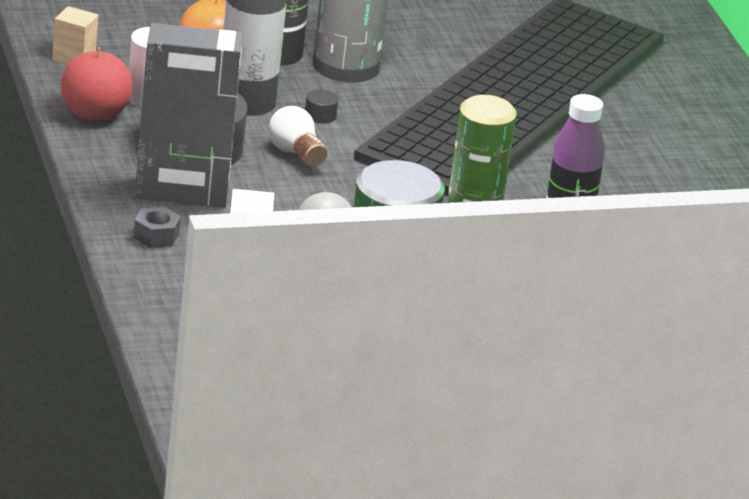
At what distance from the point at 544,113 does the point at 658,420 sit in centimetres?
61.8

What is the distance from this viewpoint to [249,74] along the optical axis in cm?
339.7

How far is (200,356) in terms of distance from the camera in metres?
2.75

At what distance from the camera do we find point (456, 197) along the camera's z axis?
127.69 inches

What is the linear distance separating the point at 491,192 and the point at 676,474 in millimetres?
406

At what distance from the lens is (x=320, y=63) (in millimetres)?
3507

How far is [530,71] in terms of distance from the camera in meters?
3.53

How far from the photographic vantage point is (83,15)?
136.35 inches

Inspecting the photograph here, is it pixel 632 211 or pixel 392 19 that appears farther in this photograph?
pixel 392 19

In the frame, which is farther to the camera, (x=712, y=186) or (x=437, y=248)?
(x=712, y=186)

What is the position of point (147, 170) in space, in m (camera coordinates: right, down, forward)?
(-0.217, -0.075, 3.244)

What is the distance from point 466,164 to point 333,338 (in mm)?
484

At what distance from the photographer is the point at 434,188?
3.27m

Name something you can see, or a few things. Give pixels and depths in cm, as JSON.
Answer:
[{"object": "bulb", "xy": [296, 135], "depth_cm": 333.2}, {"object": "box", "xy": [188, 115], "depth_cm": 321.2}]

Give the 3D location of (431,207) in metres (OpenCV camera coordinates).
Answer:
(0.046, -0.034, 2.751)

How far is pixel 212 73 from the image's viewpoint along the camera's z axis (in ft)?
10.46

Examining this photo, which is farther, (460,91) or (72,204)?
(460,91)

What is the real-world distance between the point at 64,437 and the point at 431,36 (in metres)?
0.78
